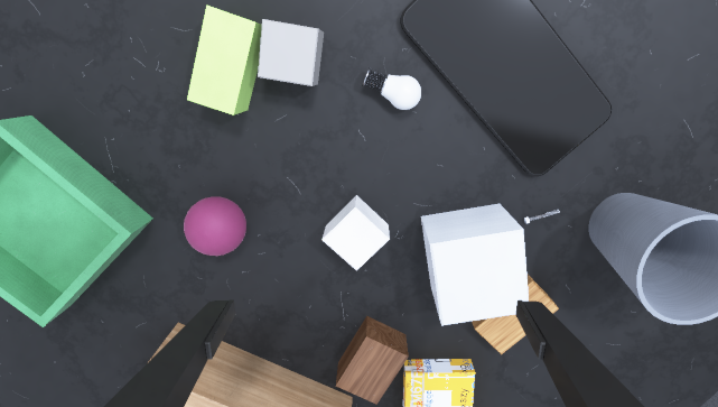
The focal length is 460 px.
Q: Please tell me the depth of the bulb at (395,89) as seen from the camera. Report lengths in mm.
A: 310
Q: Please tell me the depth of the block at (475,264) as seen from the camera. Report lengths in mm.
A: 300
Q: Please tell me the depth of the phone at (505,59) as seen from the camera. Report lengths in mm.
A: 314
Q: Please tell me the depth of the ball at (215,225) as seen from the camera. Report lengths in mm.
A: 320
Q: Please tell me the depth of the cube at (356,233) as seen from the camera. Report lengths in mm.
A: 325
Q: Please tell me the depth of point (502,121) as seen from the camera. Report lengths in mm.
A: 326
